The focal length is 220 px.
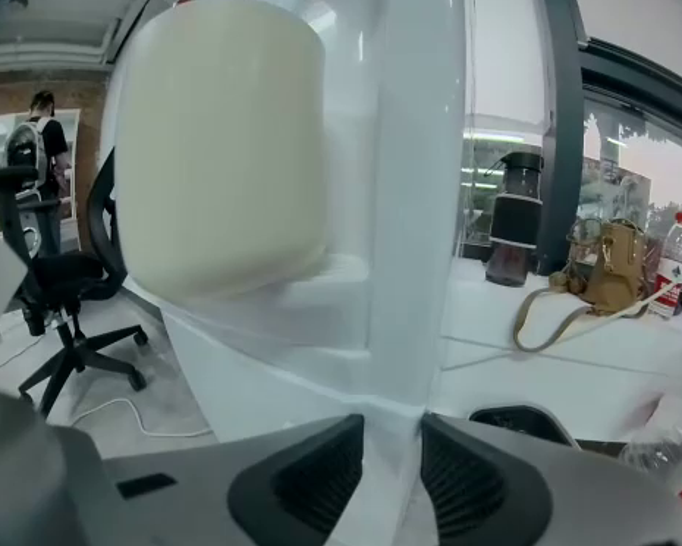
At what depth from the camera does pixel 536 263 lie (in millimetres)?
408

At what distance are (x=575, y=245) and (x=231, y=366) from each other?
655 mm

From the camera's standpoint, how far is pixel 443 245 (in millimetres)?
77

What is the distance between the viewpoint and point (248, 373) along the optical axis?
143 millimetres

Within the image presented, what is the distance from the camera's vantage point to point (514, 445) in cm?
4.6

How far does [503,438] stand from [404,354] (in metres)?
0.05

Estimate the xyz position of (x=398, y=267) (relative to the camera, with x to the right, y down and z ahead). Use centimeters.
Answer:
(2.3, -0.2, 8.7)

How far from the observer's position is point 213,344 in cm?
15.9

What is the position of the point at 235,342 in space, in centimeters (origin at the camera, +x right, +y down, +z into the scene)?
(-7.3, 4.5, 14.3)

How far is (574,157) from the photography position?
32.5 cm

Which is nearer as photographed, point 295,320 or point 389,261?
point 389,261

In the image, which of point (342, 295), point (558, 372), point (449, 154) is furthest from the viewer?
point (558, 372)

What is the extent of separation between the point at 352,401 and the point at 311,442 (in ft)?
0.12

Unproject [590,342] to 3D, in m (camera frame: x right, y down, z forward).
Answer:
(0.418, 0.105, 0.215)

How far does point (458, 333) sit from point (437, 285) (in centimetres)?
31.9

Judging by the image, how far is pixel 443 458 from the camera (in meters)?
0.07

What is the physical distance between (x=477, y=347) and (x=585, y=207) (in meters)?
0.45

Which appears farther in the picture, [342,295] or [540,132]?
[540,132]

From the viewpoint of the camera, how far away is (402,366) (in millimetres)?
91

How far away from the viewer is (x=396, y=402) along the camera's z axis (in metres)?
0.09

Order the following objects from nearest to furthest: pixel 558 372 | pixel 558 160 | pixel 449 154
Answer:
pixel 449 154
pixel 558 372
pixel 558 160

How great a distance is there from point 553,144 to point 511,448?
2.170 feet
